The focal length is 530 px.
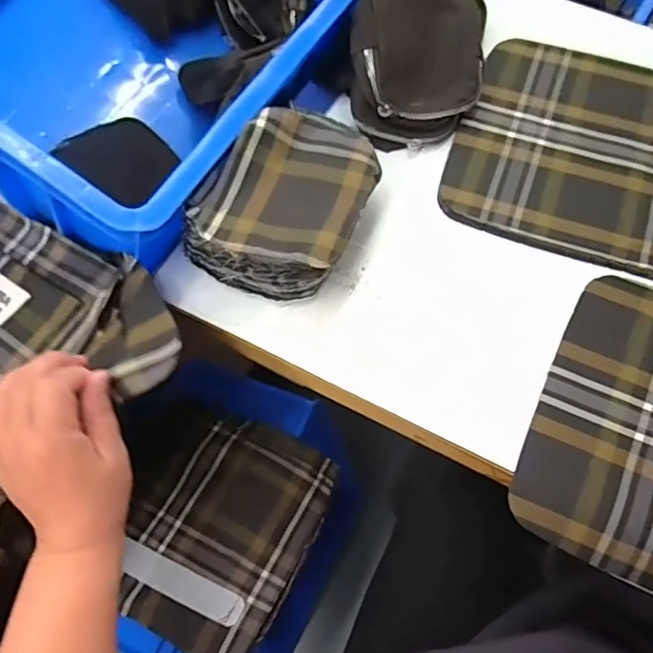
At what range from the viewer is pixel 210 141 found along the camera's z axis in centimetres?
45.0

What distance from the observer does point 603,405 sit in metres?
0.406

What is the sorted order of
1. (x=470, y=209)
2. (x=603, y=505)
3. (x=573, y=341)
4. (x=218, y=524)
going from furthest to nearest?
(x=218, y=524)
(x=470, y=209)
(x=573, y=341)
(x=603, y=505)

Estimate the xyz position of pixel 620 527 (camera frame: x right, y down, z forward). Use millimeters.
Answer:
(215, 147, 362)

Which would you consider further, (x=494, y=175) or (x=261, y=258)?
(x=494, y=175)

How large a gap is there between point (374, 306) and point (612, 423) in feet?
0.707

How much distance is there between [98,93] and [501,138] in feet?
1.480

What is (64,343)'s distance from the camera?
1.473 feet

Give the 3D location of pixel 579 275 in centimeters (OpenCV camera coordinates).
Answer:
(22.0, -4.3, 45.6)

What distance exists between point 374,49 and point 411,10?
46 mm

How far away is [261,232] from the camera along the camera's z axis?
0.429m

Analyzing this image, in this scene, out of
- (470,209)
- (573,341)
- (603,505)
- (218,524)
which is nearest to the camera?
(603,505)

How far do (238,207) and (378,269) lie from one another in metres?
0.127

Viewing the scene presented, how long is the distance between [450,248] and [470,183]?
0.072 meters

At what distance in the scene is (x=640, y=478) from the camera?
0.377m

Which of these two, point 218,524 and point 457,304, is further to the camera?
point 218,524

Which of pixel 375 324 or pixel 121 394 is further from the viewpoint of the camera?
pixel 375 324

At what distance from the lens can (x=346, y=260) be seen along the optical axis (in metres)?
0.485

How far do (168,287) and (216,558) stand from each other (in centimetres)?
28.9

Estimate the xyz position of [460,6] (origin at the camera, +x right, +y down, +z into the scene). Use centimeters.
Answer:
(12.5, -29.1, 51.9)

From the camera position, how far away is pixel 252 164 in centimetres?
46.3

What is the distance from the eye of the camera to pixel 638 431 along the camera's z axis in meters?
0.394

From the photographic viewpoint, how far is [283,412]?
675mm
